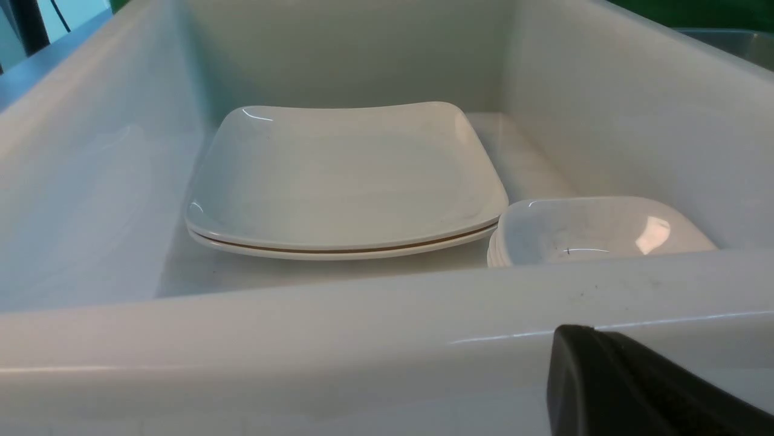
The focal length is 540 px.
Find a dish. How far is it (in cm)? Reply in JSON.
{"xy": [372, 177], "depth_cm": 46.5}
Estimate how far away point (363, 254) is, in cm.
36.8
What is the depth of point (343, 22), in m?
0.547
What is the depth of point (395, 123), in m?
0.545
